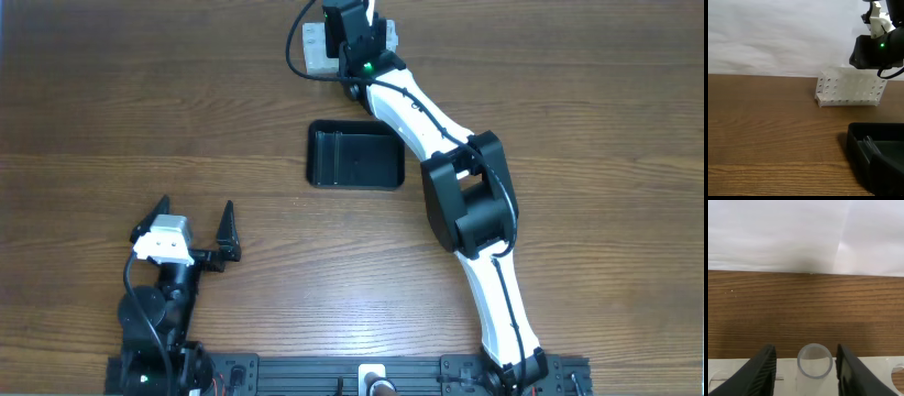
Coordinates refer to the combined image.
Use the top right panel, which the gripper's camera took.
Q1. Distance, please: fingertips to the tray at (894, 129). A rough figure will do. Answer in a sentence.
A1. I estimate 0.35m.

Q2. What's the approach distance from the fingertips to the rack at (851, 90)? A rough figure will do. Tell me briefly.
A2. Roughly 0.36m.

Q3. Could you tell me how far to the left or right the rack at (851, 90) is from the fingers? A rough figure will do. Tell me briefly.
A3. From here, 0.17m right.

